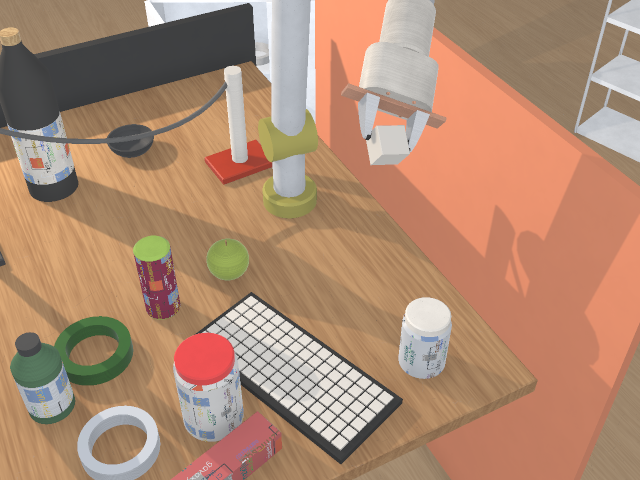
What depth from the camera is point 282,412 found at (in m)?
1.085

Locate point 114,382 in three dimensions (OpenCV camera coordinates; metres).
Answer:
(-0.293, 0.203, 1.137)

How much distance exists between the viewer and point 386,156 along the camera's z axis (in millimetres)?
933

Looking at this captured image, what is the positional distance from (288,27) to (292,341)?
1.486 feet

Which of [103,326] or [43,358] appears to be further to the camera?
[103,326]

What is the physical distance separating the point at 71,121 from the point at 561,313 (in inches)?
39.91

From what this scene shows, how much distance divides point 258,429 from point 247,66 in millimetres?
967

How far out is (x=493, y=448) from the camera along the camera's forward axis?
5.627 feet

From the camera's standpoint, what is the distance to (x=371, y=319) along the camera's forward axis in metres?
1.224

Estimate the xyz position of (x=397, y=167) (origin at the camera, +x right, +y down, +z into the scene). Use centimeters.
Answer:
(16.4, -15.4, 169.0)

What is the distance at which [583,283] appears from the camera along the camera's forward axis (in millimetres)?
1253

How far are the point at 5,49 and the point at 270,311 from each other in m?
0.585

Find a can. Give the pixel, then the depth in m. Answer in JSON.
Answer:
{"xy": [157, 277], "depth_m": 1.157}

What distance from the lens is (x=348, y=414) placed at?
1078 mm

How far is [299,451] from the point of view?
105.6 cm

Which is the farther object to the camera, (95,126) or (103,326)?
(95,126)

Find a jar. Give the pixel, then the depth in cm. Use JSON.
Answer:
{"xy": [425, 338], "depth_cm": 108.0}

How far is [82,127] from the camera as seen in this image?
5.227 feet

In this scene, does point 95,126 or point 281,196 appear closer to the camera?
point 281,196
